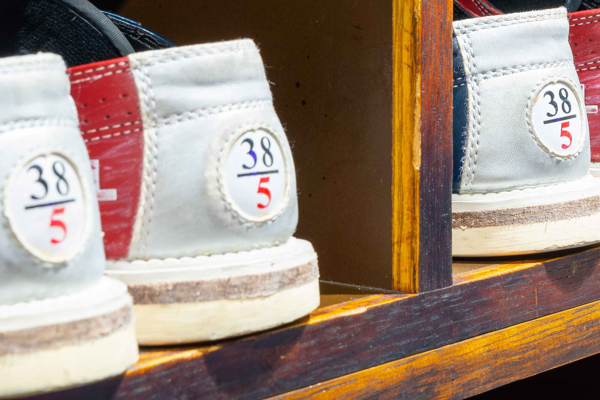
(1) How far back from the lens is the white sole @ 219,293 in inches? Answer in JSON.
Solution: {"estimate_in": 24.4}
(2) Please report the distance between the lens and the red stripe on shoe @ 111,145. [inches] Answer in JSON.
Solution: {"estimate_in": 24.5}
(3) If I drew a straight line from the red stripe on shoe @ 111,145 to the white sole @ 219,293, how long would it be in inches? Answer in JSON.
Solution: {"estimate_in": 2.1}
